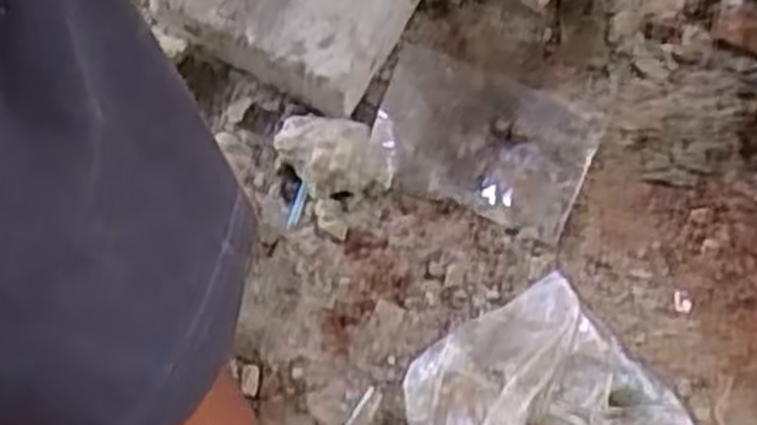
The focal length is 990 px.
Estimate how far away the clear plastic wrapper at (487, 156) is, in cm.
82.2
